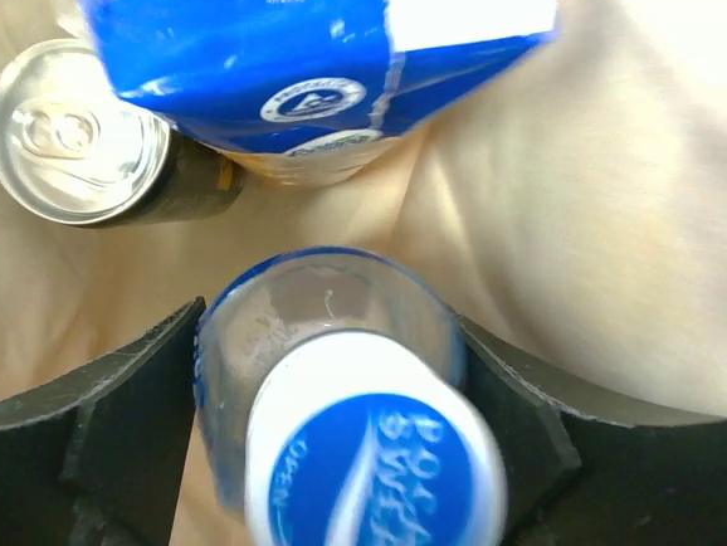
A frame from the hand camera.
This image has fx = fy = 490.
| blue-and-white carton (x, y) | column 313, row 44 |
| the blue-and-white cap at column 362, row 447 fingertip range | 8.2 cm. |
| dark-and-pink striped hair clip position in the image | No dark-and-pink striped hair clip in this image. |
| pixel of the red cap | Not in this picture. |
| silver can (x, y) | column 77, row 147 |
